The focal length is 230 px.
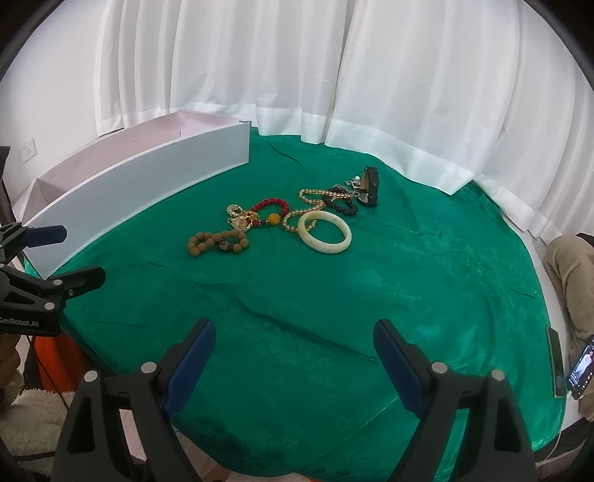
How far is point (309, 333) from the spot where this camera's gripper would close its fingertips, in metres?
0.094

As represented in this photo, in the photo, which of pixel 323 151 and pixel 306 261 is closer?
pixel 306 261

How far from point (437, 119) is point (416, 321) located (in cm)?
50.8

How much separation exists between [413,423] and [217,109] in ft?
2.856

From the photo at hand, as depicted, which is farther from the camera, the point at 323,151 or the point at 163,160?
the point at 323,151

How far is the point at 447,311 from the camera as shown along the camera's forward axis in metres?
0.243

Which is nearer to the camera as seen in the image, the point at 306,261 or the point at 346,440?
the point at 346,440

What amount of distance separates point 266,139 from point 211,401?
0.613 meters

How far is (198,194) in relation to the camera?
0.354m

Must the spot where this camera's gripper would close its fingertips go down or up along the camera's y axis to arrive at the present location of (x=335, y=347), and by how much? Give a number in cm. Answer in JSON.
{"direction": "down", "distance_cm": 5.1}

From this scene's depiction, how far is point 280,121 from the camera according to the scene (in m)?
0.583

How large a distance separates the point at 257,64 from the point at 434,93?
0.474 metres

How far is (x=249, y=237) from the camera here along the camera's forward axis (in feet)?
1.009

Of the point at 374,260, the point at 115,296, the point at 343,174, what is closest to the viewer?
the point at 115,296

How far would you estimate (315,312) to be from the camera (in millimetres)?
233

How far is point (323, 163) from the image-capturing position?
50.1cm

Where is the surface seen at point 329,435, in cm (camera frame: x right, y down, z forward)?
(2.9, 14.9, 14.6)

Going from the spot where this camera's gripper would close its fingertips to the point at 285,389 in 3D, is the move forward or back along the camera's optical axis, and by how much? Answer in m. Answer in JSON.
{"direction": "forward", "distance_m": 0.045}

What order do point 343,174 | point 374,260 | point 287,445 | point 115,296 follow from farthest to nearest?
1. point 343,174
2. point 374,260
3. point 115,296
4. point 287,445

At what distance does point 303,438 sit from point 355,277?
0.192 m

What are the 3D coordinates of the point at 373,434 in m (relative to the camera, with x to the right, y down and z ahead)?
(0.069, 0.155, 0.146)

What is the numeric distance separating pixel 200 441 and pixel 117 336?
0.474ft

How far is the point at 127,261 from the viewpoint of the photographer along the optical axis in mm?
248

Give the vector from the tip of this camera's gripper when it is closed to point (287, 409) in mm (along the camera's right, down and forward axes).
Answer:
(-6, 92, 33)

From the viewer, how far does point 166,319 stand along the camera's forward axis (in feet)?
0.699

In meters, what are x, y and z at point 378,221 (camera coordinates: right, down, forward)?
(0.144, -0.059, 0.367)

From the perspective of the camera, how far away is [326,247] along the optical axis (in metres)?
0.298
